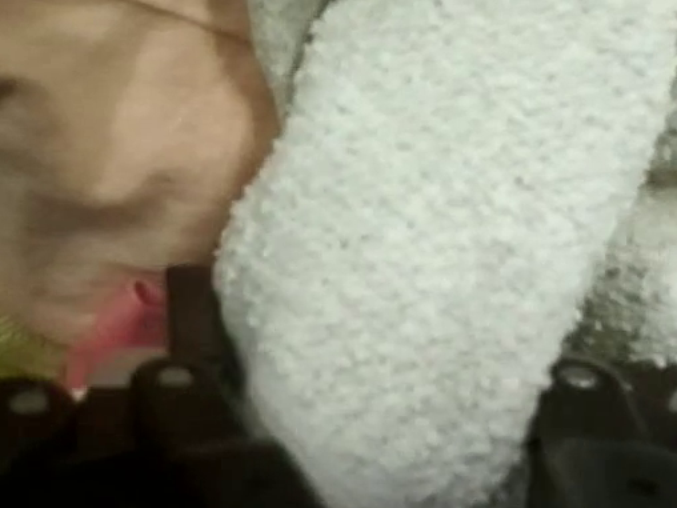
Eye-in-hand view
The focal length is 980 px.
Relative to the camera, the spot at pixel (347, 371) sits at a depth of 5.0 inches.
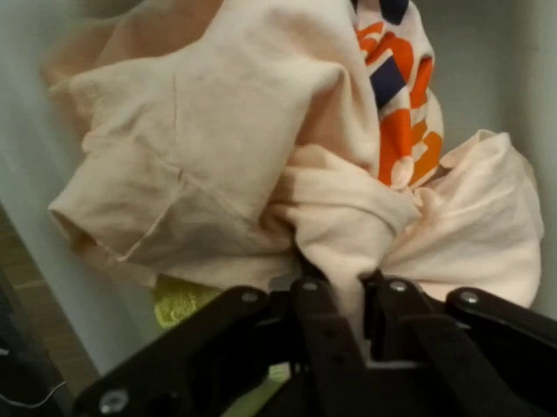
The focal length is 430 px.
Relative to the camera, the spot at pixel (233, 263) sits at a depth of 6.2 inches.
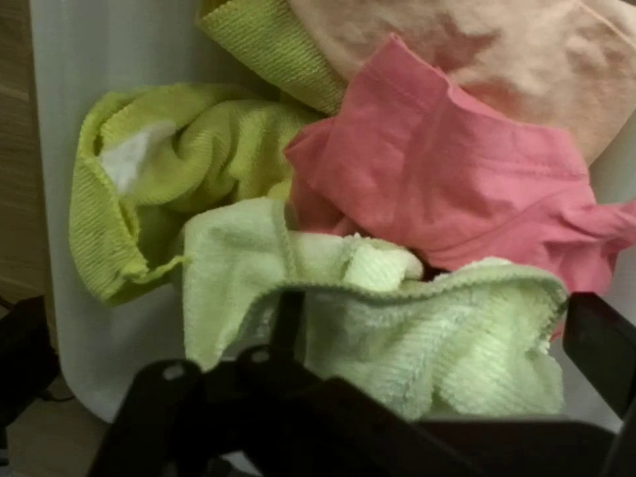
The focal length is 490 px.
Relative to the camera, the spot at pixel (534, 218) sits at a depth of 6.3 inches.
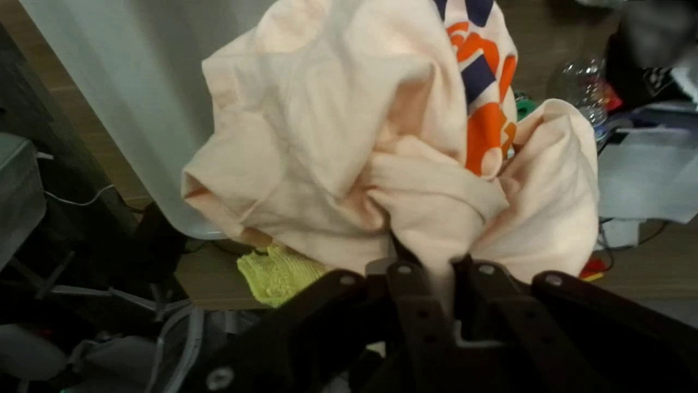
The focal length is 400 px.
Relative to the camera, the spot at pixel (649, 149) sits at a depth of 29.8 inches.
